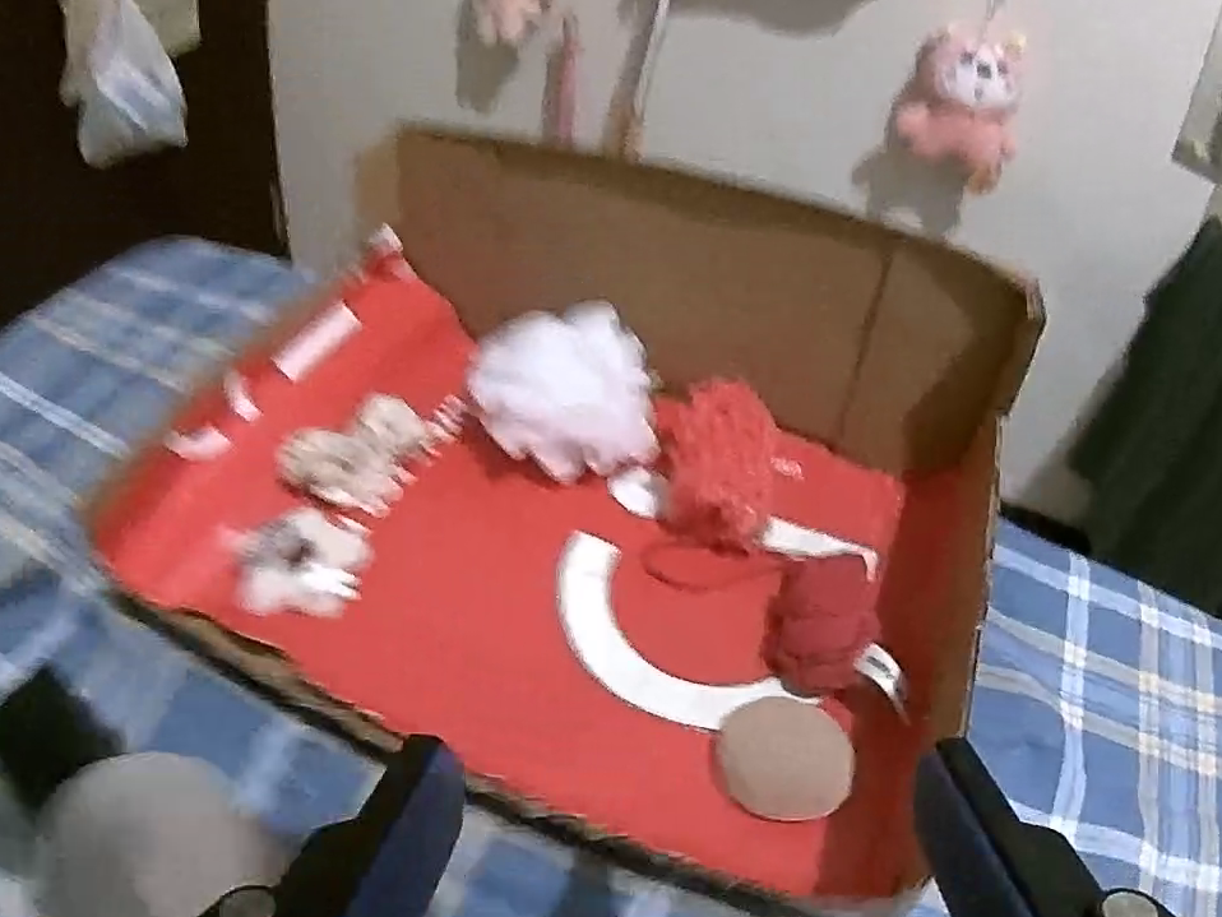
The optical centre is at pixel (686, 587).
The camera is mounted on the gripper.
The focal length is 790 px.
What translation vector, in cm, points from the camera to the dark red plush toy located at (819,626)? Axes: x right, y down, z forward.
(5.5, 3.3, 31.4)
